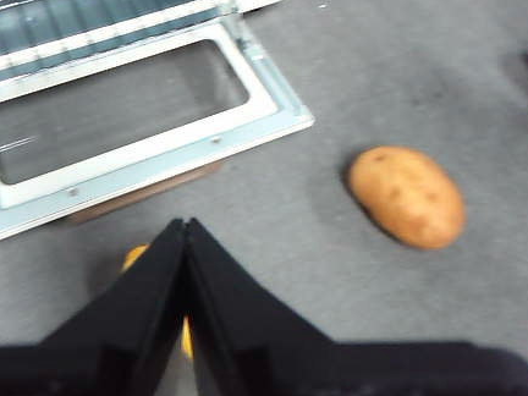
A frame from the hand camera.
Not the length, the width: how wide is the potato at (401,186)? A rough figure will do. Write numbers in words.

Six centimetres.

